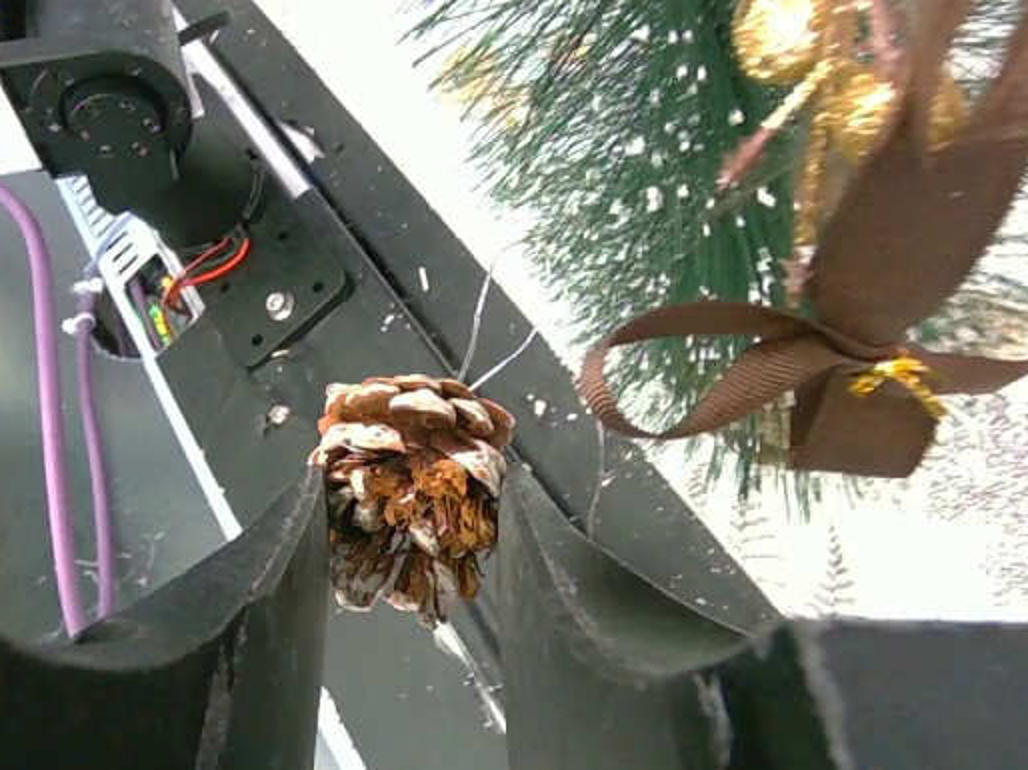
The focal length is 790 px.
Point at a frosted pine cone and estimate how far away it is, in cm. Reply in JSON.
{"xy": [411, 483], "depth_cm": 13.1}
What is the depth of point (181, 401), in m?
0.403
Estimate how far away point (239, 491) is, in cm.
37.0
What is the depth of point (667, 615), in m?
0.079
